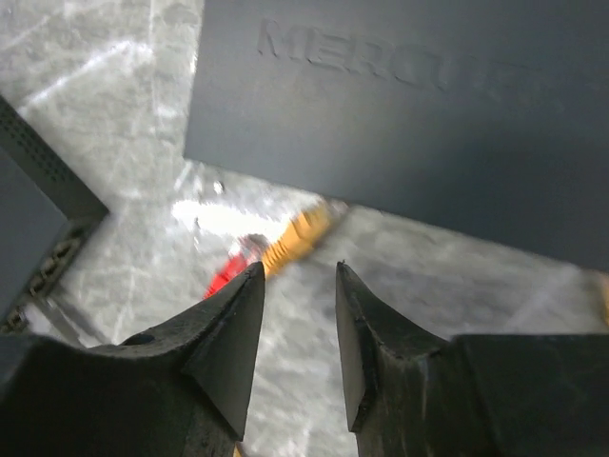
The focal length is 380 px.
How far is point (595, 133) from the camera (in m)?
0.111
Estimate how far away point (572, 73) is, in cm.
10.9
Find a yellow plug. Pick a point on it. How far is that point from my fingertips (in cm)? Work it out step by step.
Where the fingertips would meet: at (298, 272), depth ≈ 14.9 cm
Yellow plug: at (309, 226), depth ≈ 16.1 cm
Forward = object depth - fingertip depth = 16.1 - 14.9 = 1.2 cm
Right of the fingertips ≈ 0.4 cm
Down from the fingertips ≈ -1.9 cm
Total distance = √(forward² + right² + down²) = √(1.2² + 0.4² + (-1.9)²) = 2.3 cm
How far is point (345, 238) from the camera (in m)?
0.164
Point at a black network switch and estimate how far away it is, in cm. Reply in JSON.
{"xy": [49, 211], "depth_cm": 17.3}
